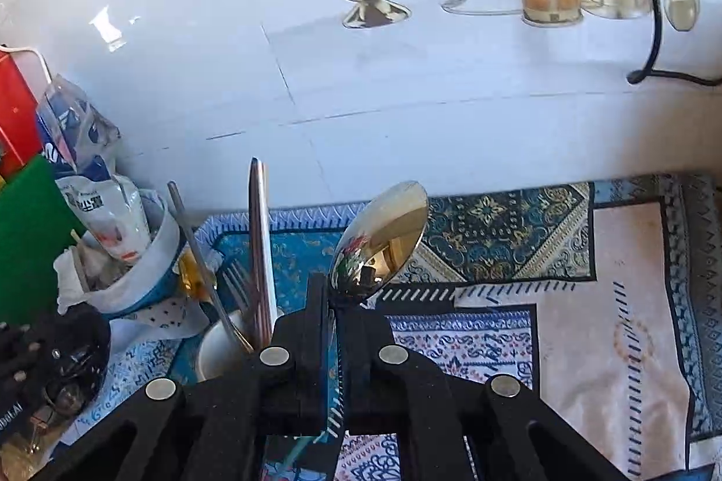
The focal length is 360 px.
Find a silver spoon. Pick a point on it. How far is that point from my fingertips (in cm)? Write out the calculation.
Where the fingertips would meet: at (326, 294), depth ≈ 12.9 cm
Silver spoon: at (381, 242), depth ≈ 10.9 cm
Ahead = object depth - fingertip depth = 10.9 - 12.9 = -2.0 cm
Right of the fingertips ≈ 1.7 cm
Down from the fingertips ≈ -2.2 cm
Total distance = sqrt(ahead^2 + right^2 + down^2) = sqrt((-2.0)^2 + 1.7^2 + (-2.2)^2) = 3.4 cm
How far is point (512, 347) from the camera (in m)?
0.282
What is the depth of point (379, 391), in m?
0.072
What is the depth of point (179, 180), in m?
0.466
